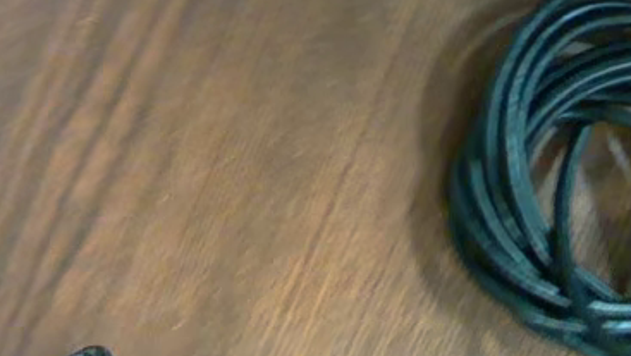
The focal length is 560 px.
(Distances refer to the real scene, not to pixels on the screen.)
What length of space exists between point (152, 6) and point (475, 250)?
13.6 cm

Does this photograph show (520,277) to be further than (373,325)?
No

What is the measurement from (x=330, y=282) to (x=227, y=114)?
0.224ft

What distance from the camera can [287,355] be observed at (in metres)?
0.200

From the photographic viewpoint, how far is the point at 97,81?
199mm

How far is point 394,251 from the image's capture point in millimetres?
196

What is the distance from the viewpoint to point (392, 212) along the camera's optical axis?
0.642 ft

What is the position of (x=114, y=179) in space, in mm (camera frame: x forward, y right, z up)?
(200, -67, -1)

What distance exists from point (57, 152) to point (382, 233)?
11.3 centimetres

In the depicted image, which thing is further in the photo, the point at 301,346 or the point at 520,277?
the point at 301,346

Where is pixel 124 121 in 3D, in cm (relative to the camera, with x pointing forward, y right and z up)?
(19.9, -6.3, 1.9)

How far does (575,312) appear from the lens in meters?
0.171

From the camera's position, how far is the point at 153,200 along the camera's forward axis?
7.87 inches

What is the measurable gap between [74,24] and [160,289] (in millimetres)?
93

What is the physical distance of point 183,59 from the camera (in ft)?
0.648

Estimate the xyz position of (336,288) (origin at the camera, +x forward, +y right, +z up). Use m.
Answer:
(0.198, 0.008, -0.039)

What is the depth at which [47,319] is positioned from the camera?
20.3 cm

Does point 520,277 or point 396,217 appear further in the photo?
point 396,217

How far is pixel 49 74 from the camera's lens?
0.657 feet

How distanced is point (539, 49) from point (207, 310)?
14.3cm

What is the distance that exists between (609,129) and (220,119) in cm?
13.8
